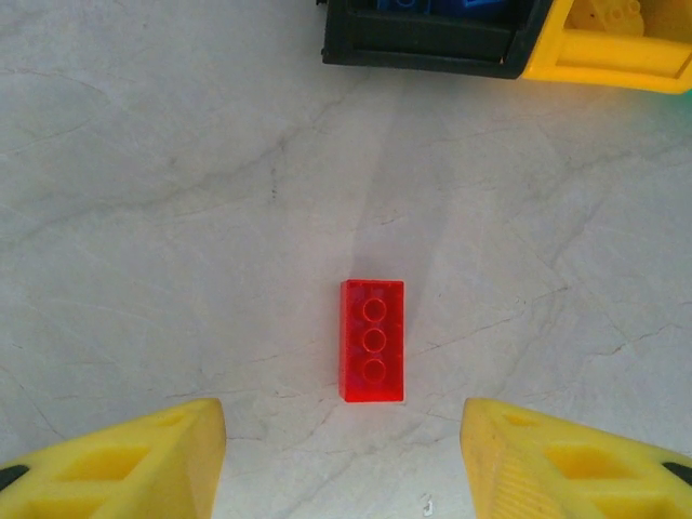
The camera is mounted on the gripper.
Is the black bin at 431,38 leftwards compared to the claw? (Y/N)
N.
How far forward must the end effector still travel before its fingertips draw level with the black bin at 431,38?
Only counting the approach direction, the black bin at 431,38 is forward of the fingertip plane by 195mm.
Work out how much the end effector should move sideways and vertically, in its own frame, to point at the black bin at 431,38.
To line the gripper up with the black bin at 431,38 in its own frame, it should move 51mm right and 81mm up.
